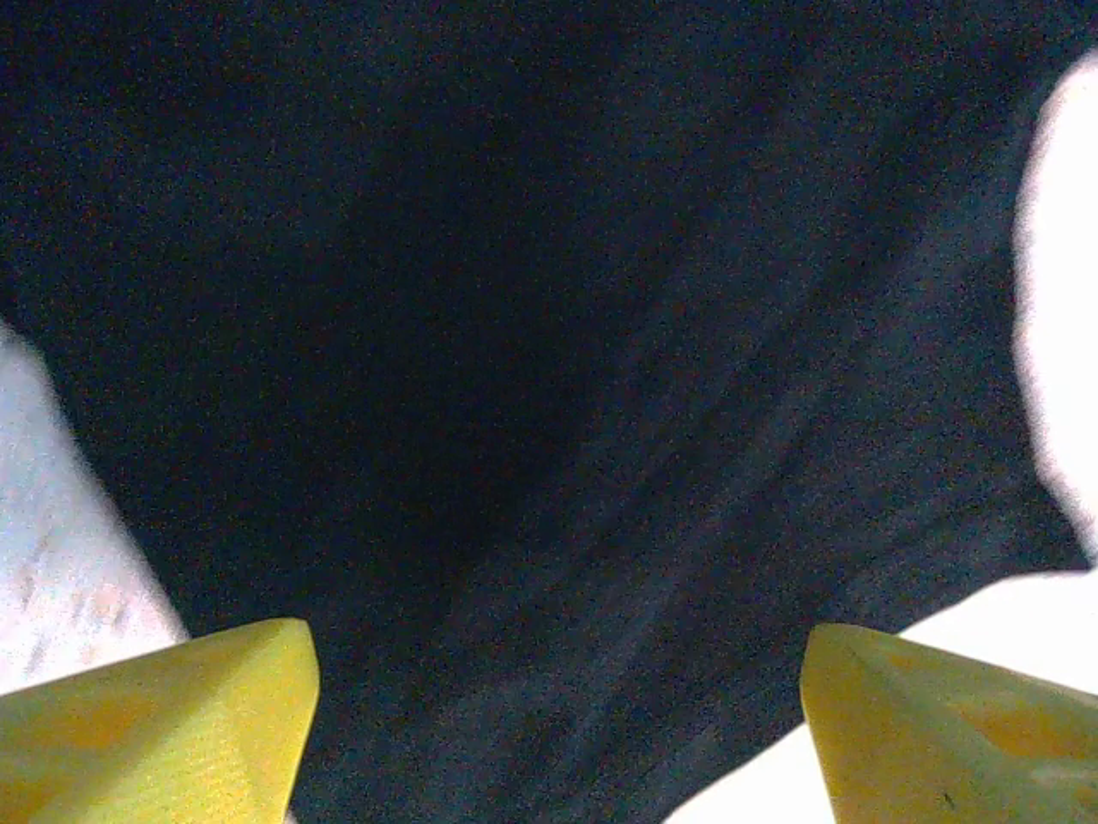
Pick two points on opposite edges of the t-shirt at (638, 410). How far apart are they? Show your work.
Physical span ≈ 20.6 cm
Opposite edges: (68, 413), (1022, 409)
Apparent span = √((1022 - 68)² + (413 - 409)²) = 954 px
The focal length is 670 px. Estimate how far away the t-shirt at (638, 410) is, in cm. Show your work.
Depth = focal length · physical span / apparent span = 670 · 20.6 / 954 = 14.5 cm
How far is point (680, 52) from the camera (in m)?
0.130
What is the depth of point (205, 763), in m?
0.066
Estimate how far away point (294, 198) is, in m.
0.121
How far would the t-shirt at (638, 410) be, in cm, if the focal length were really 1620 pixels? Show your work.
Depth = focal length · physical span / apparent span = 1620 · 20.6 / 954 = 35.0 cm
